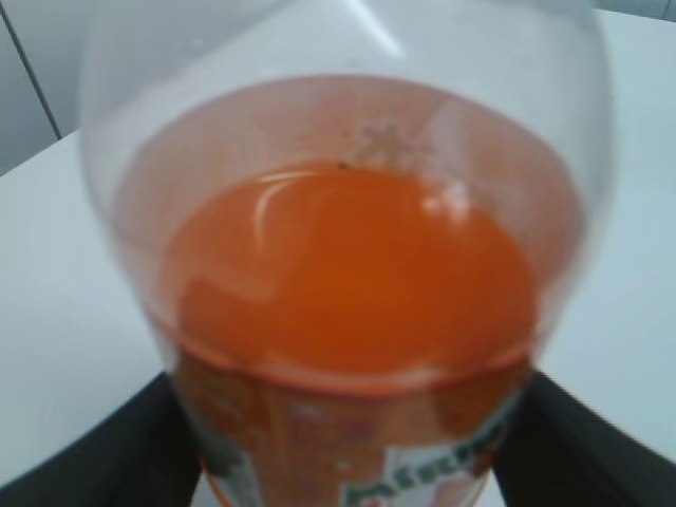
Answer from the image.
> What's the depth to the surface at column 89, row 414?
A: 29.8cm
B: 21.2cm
B
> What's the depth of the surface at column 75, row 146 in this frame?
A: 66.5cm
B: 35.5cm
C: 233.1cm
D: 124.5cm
B
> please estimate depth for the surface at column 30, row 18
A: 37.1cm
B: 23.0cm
A
